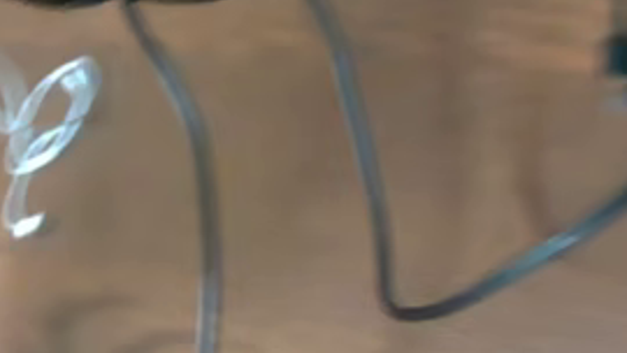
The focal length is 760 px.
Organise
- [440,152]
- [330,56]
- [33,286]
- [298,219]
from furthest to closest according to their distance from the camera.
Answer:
[33,286] > [330,56] > [298,219] > [440,152]

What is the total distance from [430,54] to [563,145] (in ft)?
0.345

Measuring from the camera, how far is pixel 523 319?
0.314 m

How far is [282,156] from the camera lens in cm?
45.8

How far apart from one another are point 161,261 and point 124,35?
0.794 feet

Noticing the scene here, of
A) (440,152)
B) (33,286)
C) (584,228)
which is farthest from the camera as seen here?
(33,286)

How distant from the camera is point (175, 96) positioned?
56.4cm

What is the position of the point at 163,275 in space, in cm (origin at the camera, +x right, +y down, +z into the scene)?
(-9.3, 6.2, 49.0)

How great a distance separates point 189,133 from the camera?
53.4cm

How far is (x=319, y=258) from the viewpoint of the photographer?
15.99 inches

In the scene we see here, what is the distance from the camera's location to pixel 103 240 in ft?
1.812

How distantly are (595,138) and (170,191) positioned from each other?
29.7 centimetres

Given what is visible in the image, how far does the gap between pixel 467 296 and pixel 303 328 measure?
9.8 cm

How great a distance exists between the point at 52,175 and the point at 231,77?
8.09 inches

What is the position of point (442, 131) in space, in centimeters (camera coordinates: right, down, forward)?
(6.7, -2.3, 38.3)

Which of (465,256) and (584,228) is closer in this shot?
(584,228)

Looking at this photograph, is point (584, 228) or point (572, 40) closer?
point (584, 228)

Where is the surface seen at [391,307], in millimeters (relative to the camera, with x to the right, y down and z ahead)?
(38, 63, 362)

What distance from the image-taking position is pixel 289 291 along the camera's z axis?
41.2cm

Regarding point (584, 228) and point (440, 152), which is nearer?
point (584, 228)

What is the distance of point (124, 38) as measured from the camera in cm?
65.2

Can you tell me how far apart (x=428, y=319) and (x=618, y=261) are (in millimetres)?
92

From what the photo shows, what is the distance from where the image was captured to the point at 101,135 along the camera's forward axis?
0.614m
